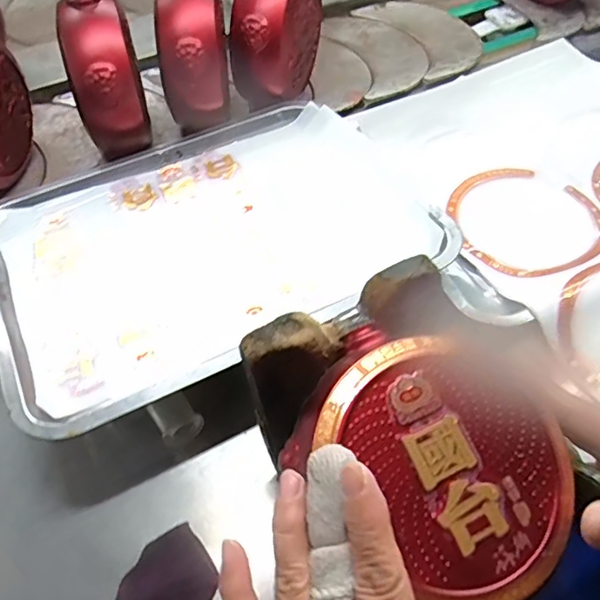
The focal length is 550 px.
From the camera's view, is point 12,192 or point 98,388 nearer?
point 98,388

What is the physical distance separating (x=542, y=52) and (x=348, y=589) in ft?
2.02

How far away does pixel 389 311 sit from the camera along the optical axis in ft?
1.02

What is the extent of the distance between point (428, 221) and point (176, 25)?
0.29 meters

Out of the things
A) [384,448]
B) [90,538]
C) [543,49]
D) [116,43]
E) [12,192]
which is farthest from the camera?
[543,49]

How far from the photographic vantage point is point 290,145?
1.705ft

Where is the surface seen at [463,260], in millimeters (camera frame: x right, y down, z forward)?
(143, -33, 493)

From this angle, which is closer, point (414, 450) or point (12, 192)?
point (414, 450)

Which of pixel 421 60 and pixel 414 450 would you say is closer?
pixel 414 450

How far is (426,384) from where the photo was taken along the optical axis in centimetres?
27.4

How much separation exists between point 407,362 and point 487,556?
0.311ft

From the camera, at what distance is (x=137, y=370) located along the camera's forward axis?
1.218 ft

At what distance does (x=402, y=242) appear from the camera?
0.44 meters

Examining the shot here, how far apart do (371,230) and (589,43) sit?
43.8cm

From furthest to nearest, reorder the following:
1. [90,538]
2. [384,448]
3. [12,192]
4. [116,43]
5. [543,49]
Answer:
1. [543,49]
2. [12,192]
3. [116,43]
4. [90,538]
5. [384,448]

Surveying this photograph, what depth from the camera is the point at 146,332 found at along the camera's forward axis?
39.7 cm

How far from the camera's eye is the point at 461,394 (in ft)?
0.90

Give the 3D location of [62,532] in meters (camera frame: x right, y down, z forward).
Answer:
(-0.164, 0.160, 0.361)

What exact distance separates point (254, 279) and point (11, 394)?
192 mm

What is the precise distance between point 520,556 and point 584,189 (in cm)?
41.6

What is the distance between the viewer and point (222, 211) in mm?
486

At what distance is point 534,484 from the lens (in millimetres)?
268

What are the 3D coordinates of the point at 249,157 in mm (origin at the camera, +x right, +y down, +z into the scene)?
(-49, -134, 521)
